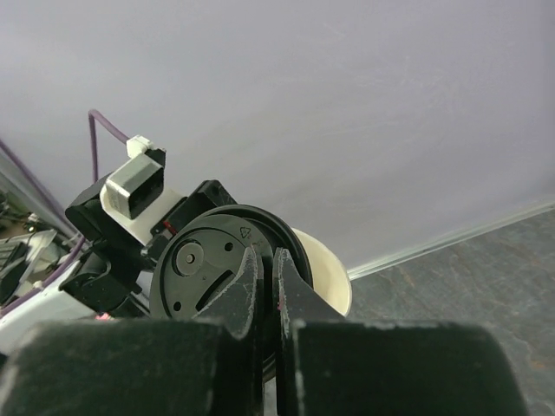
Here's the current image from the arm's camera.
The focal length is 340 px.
The spot at pixel [334, 22] — depth in metres? Round it.
=> 0.53m
What's the length of the vector from the spot at pixel [494, 211] to the spot at pixel [465, 18] in metres? Round it.
=> 0.41m
Please report the distance between the lens and the spot at pixel [494, 211]. I need it in metres. Round it.
=> 0.73m
What's the straight distance from the spot at pixel [334, 22] over to the spot at pixel [262, 171] in metres? Round it.
=> 0.29m
Does the spot at pixel [465, 18] fall at a range of less than 1m from the camera? (yes/no)
=> yes
